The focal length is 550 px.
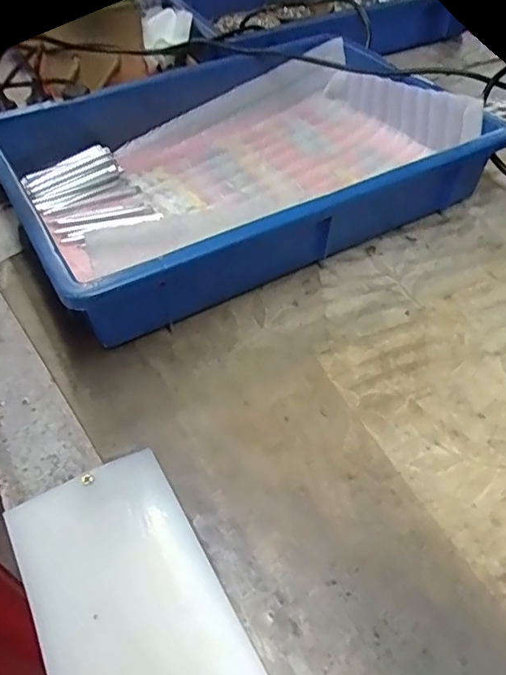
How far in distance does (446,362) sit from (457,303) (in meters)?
0.064

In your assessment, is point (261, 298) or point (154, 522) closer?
point (154, 522)

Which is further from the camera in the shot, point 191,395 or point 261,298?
point 261,298

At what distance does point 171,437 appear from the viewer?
364 millimetres

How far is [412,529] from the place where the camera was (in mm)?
333

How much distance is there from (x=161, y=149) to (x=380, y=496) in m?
0.405

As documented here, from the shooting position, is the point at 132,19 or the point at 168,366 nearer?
the point at 168,366

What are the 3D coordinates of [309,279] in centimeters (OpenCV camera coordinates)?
(4.8, -5.0, 46.9)

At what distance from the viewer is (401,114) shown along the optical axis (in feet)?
1.858

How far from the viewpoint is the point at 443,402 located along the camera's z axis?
39.2cm

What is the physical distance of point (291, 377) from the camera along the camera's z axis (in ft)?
1.321

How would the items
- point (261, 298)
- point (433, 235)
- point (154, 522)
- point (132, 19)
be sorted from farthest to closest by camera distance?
point (132, 19) → point (433, 235) → point (261, 298) → point (154, 522)

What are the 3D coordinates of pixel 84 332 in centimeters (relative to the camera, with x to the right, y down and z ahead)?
(-12.8, -0.4, 41.6)

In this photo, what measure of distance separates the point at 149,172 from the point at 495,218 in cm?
33.7

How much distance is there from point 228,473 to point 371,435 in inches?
3.89

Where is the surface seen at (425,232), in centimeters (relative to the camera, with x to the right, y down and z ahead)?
(16.1, -9.7, 50.8)

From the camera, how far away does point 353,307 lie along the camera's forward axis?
0.446 metres

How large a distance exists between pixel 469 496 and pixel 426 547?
0.046 metres

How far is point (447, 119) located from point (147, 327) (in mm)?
349

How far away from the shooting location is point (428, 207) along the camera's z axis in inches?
19.93

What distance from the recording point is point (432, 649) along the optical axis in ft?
0.951

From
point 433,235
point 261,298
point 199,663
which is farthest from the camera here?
point 433,235

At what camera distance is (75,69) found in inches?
23.90
